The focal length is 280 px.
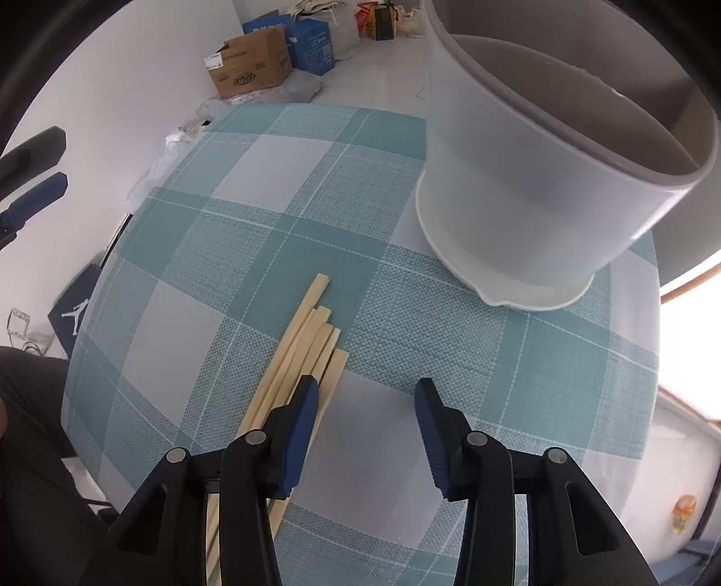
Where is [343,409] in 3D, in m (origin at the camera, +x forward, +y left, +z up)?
(0.119, 0.011, -0.043)

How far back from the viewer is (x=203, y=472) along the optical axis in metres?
0.063

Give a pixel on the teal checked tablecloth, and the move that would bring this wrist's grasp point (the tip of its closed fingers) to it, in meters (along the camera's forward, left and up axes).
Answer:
(253, 235), offset (0.022, 0.070, 0.083)

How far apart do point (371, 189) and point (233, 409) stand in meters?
0.144

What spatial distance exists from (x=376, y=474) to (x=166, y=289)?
0.538 ft

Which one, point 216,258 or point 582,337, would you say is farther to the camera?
point 216,258

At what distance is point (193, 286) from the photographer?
143mm

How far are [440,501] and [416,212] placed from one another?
14.9 cm

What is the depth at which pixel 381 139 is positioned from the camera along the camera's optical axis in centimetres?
17.0

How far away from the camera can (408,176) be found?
6.19 inches

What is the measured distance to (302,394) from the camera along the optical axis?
0.101 meters

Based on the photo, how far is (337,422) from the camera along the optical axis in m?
0.117

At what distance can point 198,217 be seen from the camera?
160mm

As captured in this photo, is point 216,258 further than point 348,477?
Yes

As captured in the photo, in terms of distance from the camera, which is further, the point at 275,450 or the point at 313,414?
the point at 313,414

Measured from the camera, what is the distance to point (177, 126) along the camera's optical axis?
66.1 cm

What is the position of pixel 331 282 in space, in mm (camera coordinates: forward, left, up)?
(138, 18, 15)

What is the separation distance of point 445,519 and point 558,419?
7.3cm
